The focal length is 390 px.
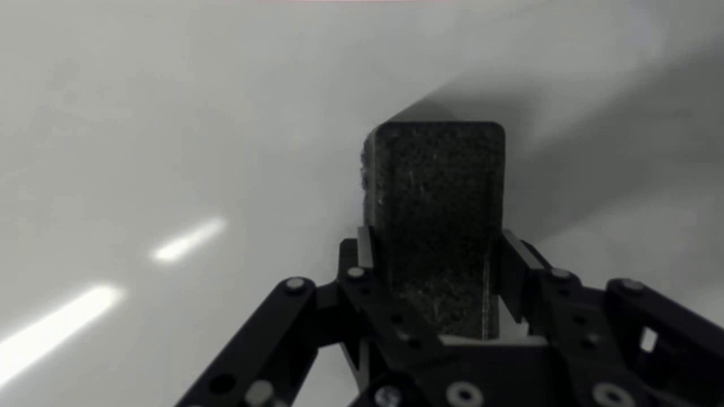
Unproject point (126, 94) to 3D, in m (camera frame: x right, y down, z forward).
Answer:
(-0.110, -0.052, 0.186)

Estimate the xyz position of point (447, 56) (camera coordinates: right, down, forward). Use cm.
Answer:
(4.3, -6.9, 18.3)

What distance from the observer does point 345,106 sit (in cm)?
18.7

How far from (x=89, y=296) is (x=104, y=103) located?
0.334ft

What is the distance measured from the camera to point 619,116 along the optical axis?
7.48 inches

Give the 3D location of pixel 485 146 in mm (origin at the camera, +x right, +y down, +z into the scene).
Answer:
(50, -22, 150)

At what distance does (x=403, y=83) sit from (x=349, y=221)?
73 millimetres

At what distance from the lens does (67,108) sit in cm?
18.9

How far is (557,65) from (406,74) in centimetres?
7.2

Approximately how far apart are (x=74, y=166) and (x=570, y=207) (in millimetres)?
252

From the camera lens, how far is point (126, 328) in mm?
210

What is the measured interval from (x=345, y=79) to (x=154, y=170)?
0.106 m

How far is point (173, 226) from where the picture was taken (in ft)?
0.655

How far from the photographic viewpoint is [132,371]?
215mm

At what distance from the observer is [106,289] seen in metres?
0.206

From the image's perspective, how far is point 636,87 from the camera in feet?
0.614

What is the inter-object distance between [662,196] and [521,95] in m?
0.091

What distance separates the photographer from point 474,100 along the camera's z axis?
0.188 metres
